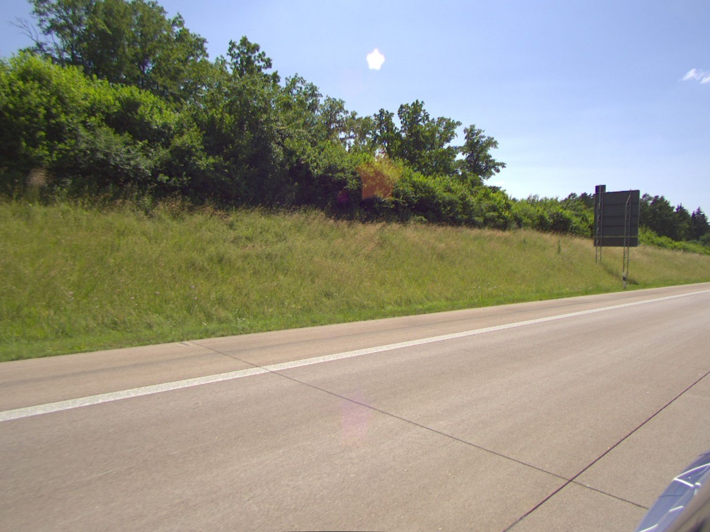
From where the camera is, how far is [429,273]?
68.1ft

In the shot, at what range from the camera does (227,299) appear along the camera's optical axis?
1242cm

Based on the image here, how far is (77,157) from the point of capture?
15.3 meters

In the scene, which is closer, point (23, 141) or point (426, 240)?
point (23, 141)

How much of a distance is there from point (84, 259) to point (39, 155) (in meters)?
5.31

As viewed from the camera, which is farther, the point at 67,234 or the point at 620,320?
the point at 67,234

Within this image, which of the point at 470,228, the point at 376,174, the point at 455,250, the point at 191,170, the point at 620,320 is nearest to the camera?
the point at 620,320

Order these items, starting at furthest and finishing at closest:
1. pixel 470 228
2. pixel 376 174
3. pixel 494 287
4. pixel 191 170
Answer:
pixel 470 228
pixel 376 174
pixel 494 287
pixel 191 170

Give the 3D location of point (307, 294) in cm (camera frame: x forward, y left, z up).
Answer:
(1421, 153, -88)

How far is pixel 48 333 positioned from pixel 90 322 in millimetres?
940

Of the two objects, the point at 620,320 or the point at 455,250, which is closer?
the point at 620,320

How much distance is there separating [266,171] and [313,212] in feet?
10.5

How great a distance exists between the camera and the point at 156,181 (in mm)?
17203

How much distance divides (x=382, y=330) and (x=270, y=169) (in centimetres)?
1521

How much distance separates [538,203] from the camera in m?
46.2

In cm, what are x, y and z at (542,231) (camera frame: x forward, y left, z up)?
(3806, -1583, 281)

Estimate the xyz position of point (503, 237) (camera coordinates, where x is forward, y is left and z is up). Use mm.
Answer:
(32528, -10785, 2013)

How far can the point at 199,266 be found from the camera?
13.2 meters

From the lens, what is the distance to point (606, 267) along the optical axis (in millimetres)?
36044

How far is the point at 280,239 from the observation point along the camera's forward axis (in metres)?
18.3

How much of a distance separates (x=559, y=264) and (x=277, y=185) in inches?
786

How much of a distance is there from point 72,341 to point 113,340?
31.7 inches

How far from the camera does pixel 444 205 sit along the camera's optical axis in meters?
31.0
